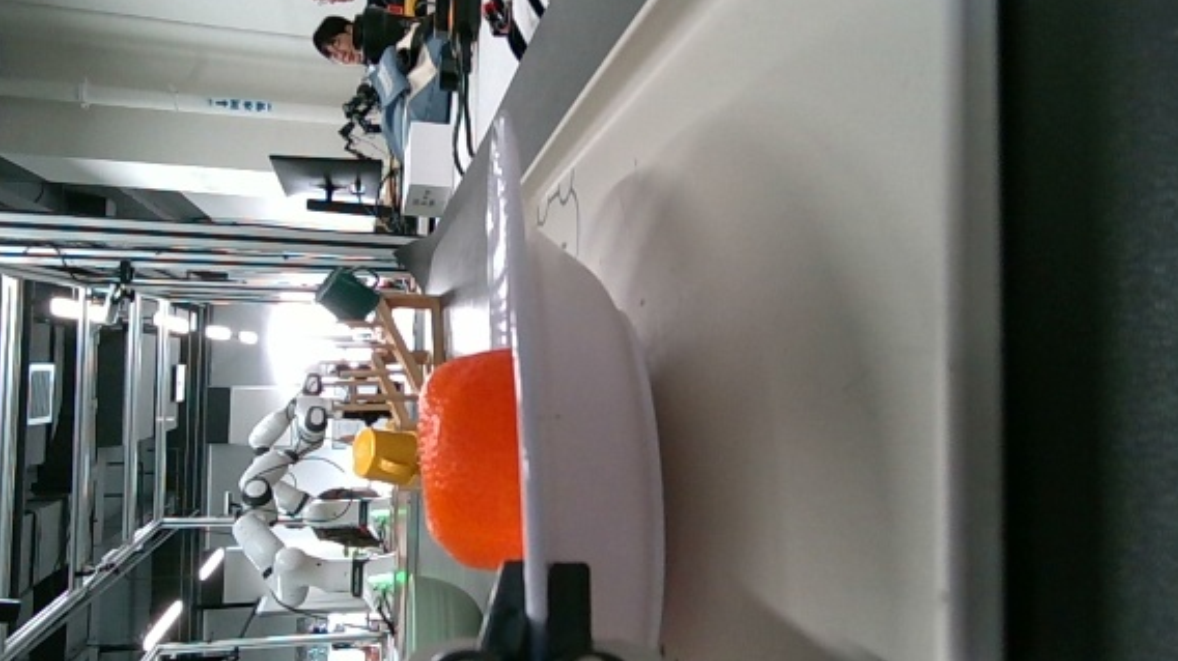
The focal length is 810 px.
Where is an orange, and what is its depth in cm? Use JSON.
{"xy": [467, 403], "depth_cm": 21.4}
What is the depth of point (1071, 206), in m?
0.093
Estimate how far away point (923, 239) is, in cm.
11.8
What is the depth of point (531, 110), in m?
0.497
